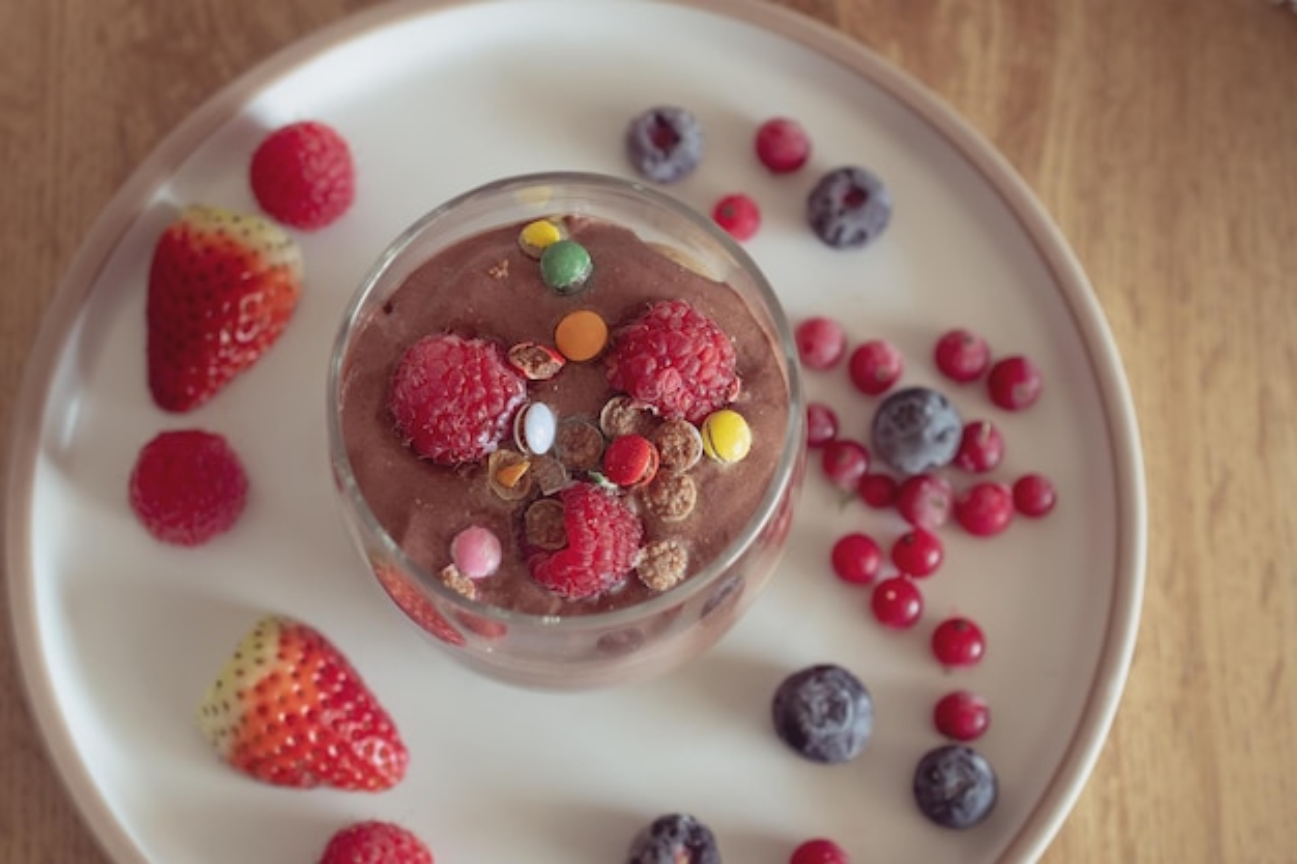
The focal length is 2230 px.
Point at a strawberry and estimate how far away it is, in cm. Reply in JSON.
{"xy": [299, 713], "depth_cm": 37.2}
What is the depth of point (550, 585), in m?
0.340
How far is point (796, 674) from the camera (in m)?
0.378
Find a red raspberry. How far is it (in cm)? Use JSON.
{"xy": [454, 398], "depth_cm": 34.3}
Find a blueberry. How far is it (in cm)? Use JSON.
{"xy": [823, 713], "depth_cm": 37.2}
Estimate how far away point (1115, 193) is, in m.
0.415
